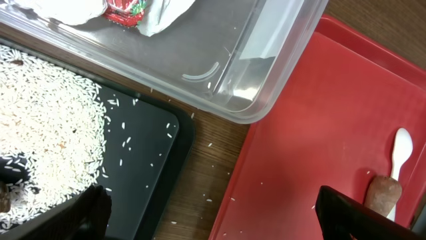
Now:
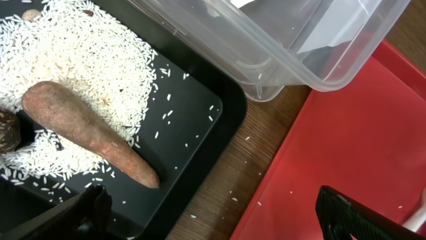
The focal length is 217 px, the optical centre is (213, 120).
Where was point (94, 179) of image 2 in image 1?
hidden
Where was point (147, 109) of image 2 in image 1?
[105, 141]
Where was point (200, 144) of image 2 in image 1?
[165, 161]
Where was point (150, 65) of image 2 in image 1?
[96, 99]
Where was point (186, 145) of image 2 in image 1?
[152, 164]
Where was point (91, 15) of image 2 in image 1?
[21, 64]
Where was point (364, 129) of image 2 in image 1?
[325, 110]
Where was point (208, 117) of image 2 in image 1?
[166, 134]
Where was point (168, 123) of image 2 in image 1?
[129, 149]
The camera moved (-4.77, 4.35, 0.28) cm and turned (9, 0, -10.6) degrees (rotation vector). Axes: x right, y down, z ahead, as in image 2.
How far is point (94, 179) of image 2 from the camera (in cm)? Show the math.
Match in image 1: hidden, so can't triangulate
Estimated depth ~ 19.5 cm
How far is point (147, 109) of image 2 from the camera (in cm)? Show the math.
Match in image 1: (105, 141)
Lens distortion: small
With the camera's turn undone = (105, 141) rotated by (-9, 0, 10.6) degrees = (98, 155)
Shift in x = 98 - 147 = -49 px
Pixels from centre = 98 - 213 = -115 px
Depth = (focal length * move right - pixels from centre * move ahead) / shift = (217 * (-4.77) - (-115) * 0.28) / (-49) = (-1035.09 - (-32.2)) / (-49) = -1002.89 / (-49) = 20.5 cm
